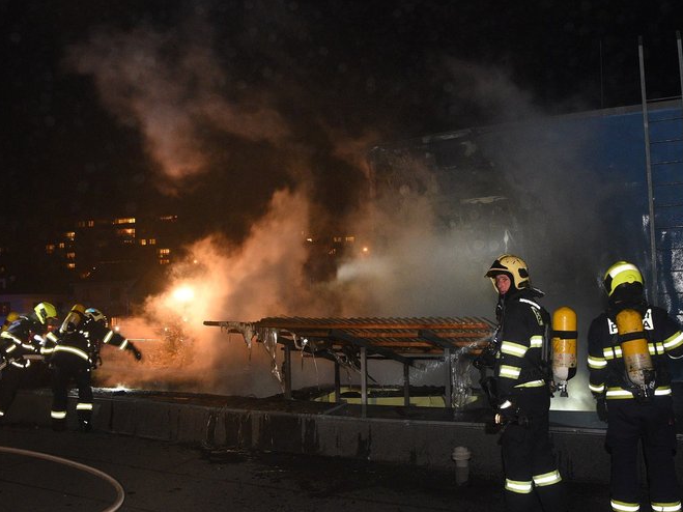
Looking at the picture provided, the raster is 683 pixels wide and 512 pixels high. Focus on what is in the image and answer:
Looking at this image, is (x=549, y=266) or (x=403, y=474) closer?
(x=403, y=474)

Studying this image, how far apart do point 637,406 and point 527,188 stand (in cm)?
529

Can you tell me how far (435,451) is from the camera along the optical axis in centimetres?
615

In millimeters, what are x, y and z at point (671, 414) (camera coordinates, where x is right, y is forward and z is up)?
(2295, 4685, -1109)

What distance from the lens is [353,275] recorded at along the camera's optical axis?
12.0 meters

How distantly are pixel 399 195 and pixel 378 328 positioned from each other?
433 cm

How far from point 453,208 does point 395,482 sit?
5.33m

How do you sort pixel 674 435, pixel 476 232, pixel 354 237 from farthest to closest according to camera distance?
pixel 354 237 → pixel 476 232 → pixel 674 435

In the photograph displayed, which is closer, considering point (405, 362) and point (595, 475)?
point (595, 475)

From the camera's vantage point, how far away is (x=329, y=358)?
25.8 feet

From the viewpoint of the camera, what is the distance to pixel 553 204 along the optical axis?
30.4ft

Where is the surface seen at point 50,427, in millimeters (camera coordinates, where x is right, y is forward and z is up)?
(-3850, 8376, -2268)

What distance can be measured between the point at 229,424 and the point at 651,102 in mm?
6807

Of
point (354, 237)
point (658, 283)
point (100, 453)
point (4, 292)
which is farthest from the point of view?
point (4, 292)

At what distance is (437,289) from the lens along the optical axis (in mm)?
10416

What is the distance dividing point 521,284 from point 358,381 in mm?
7559

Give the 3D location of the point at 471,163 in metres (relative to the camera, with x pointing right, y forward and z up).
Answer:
(1.94, 10.07, 1.38)

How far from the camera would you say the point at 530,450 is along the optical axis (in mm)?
4855

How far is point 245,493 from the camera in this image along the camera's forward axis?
5508mm

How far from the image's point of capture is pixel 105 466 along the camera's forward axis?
6.47 metres

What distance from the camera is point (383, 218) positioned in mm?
10846

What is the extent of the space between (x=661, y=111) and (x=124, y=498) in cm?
783

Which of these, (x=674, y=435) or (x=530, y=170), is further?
(x=530, y=170)
